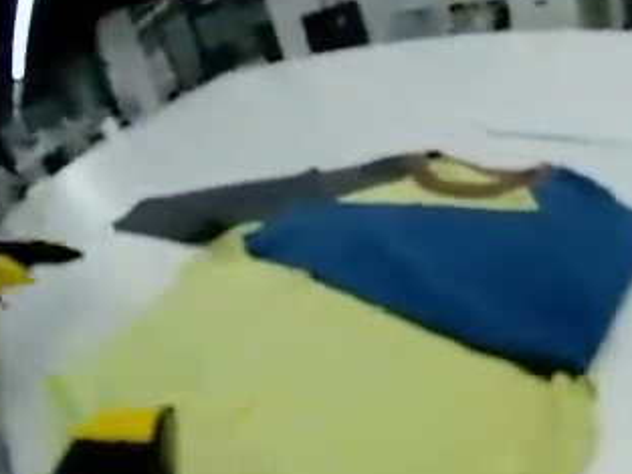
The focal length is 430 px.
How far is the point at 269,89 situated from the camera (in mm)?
1105

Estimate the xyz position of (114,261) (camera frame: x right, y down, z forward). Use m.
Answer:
(-0.261, 0.032, 0.499)

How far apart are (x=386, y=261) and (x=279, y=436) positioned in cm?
14.6

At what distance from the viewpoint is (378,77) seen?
833mm

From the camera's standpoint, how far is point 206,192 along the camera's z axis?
574 millimetres

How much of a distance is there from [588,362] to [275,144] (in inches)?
22.04

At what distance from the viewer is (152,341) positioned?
0.327 m

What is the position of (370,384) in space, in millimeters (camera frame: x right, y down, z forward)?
(27, 81, 221)

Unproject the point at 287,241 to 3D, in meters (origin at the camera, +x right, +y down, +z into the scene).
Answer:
(-0.025, 0.004, 0.373)

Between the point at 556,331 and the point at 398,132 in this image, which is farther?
the point at 398,132

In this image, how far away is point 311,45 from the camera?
2.676m

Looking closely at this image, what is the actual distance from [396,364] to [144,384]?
0.190m

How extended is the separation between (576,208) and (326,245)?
7.87 inches

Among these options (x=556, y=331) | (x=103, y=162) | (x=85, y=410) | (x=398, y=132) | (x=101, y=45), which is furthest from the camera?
(x=101, y=45)

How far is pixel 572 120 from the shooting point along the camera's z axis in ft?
1.313

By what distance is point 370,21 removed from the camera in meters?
2.546

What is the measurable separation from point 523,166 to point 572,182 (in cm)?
6.7

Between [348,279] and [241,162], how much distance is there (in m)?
0.384

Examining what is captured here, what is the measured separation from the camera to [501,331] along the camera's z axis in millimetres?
209

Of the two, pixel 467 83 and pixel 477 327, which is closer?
pixel 477 327

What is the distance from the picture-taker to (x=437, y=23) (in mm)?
2575

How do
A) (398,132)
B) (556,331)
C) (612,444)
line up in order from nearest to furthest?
(612,444) → (556,331) → (398,132)

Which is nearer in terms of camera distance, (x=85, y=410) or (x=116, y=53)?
(x=85, y=410)
